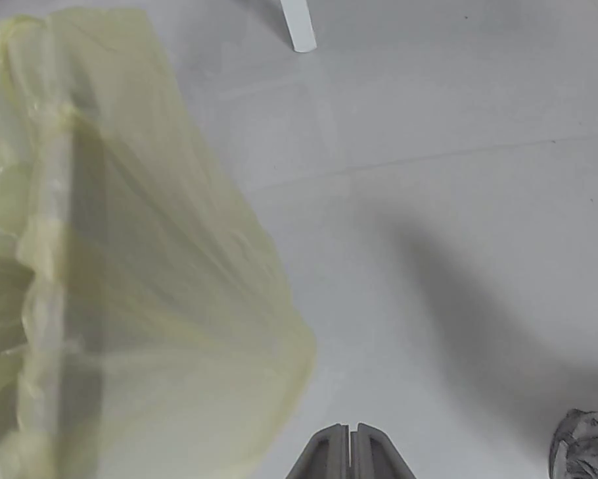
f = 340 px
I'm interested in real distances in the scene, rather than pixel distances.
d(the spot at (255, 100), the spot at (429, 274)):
232 millimeters
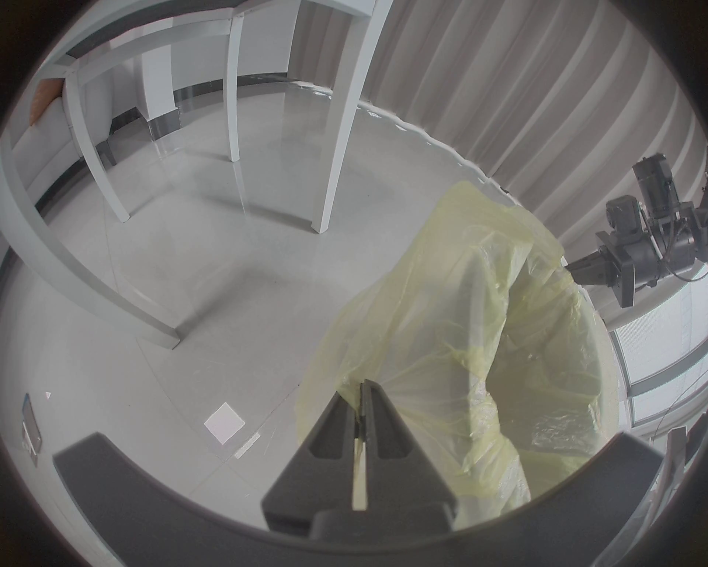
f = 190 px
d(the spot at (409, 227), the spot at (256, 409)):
460 millimeters
